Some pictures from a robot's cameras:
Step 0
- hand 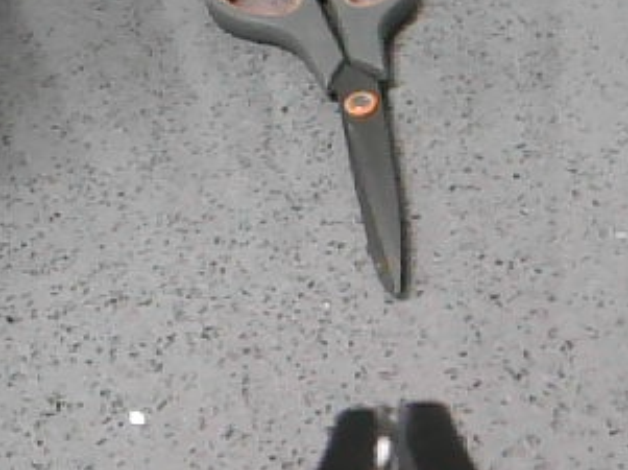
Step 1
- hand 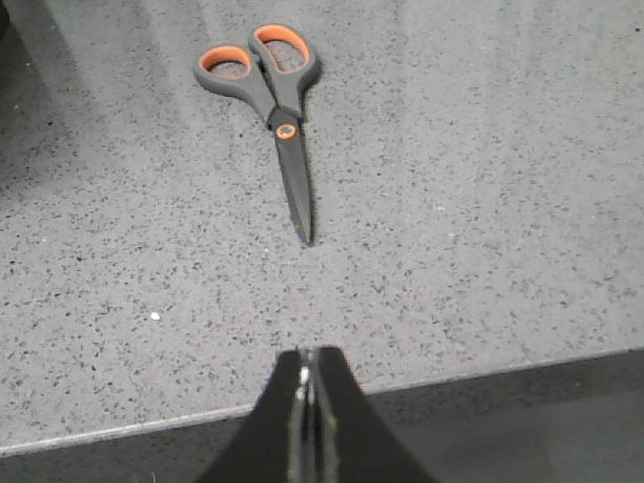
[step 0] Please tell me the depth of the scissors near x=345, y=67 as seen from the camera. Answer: It's roughly 0.359 m from the lens.
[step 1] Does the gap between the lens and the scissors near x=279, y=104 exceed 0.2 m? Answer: Yes.
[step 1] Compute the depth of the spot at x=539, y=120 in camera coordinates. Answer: Roughly 0.332 m.
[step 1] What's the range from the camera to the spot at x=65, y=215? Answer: The camera is 0.315 m from the spot at x=65, y=215.
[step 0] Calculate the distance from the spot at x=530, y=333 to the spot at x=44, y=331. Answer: Roughly 0.140 m in a straight line.
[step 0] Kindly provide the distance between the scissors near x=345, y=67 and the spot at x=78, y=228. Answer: I'd say 0.106 m.
